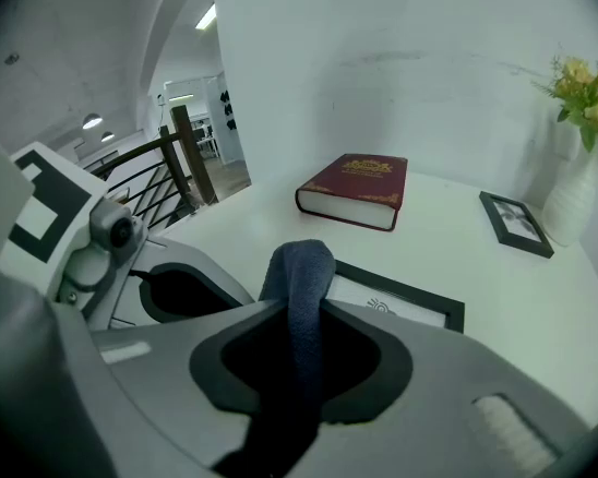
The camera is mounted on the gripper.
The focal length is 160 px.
What's the spatial distance between point x=318, y=163 and point x=286, y=195 in mm? Tell me briefly. Best guess: 258 millimetres.
What's the spatial distance between point x=171, y=178 and point x=211, y=93 in mm? Tell me briefly. Best guess: 3280 millimetres.
What's the spatial distance between point x=181, y=91 and point x=236, y=215 in mm? Tell me briefly. Best guess: 4950 millimetres.
